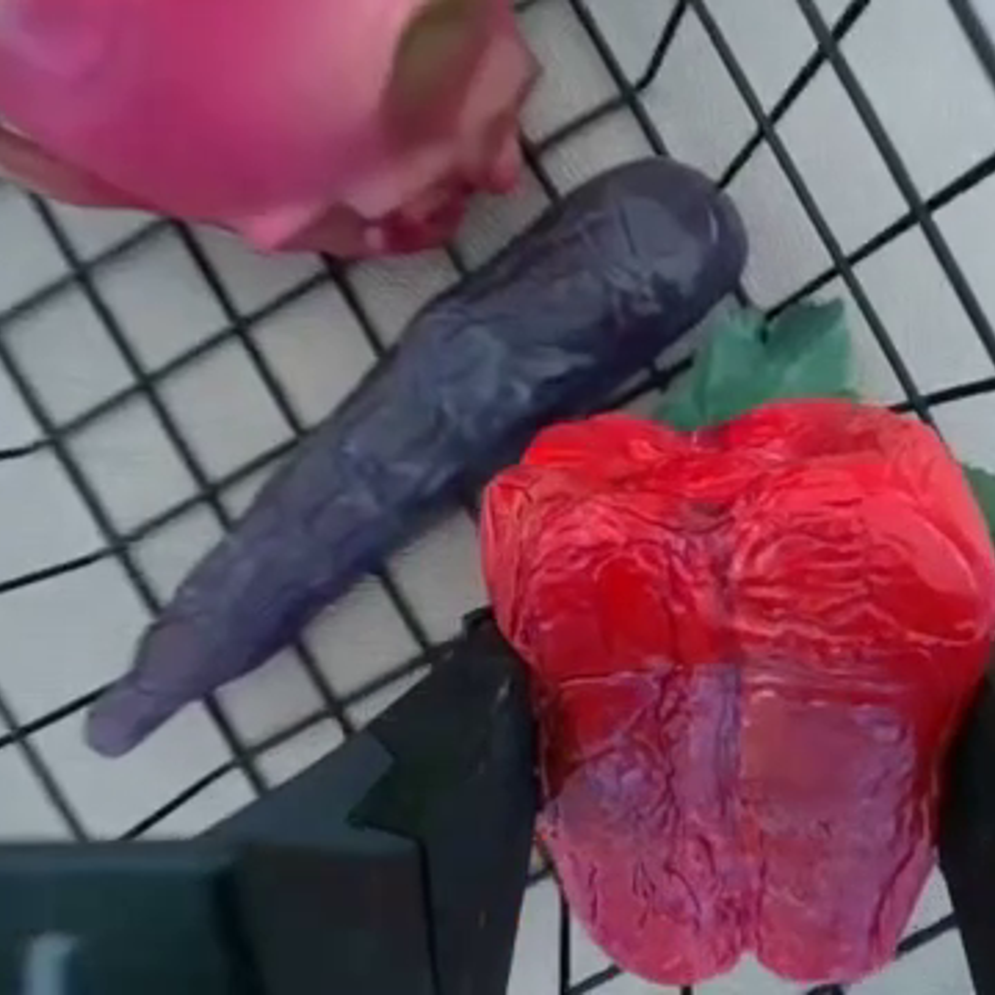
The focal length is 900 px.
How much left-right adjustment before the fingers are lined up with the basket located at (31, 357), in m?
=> For the basket located at (31, 357): 0.145 m to the left.
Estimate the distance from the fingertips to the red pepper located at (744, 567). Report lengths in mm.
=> About 29 mm straight-line.
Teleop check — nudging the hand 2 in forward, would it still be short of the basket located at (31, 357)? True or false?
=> True
